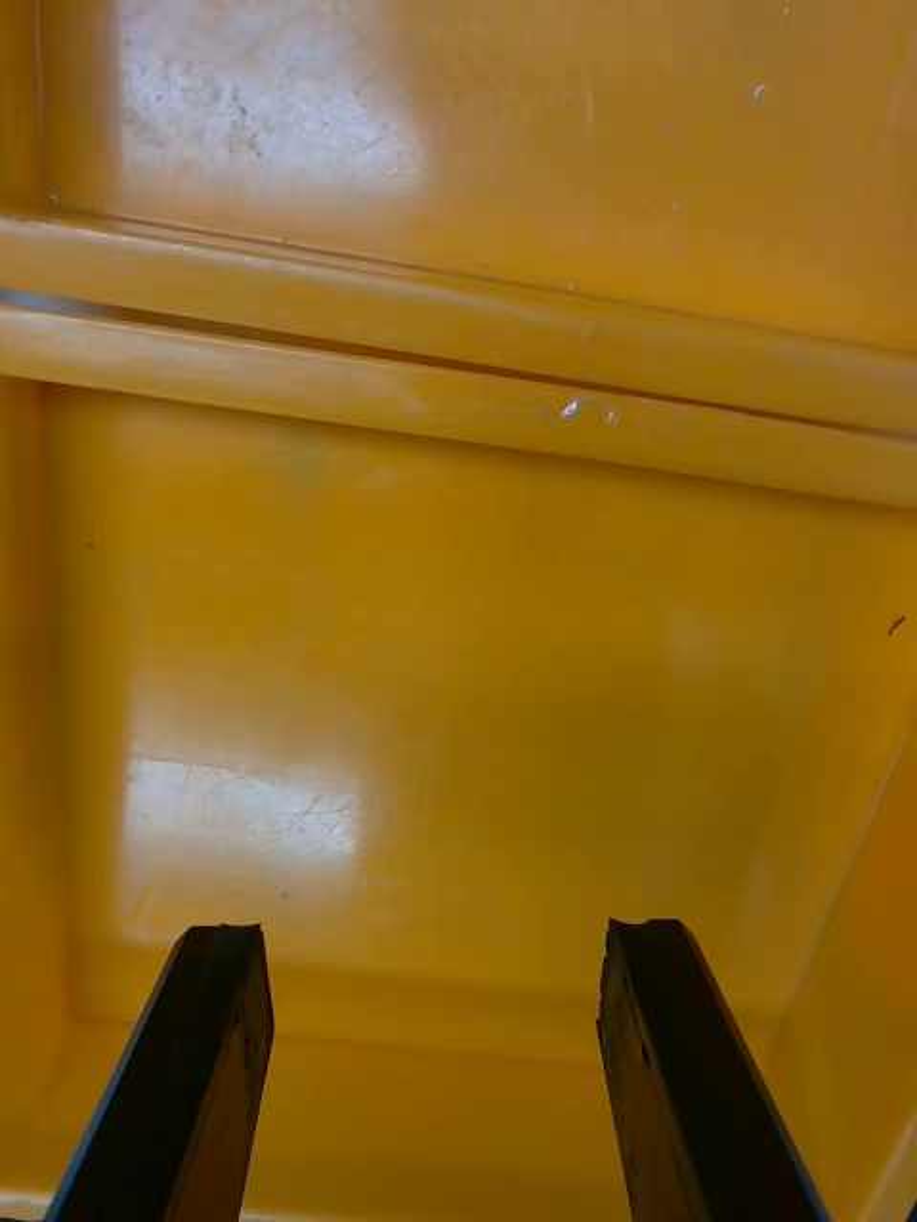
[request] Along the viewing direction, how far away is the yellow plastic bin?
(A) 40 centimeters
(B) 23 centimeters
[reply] B
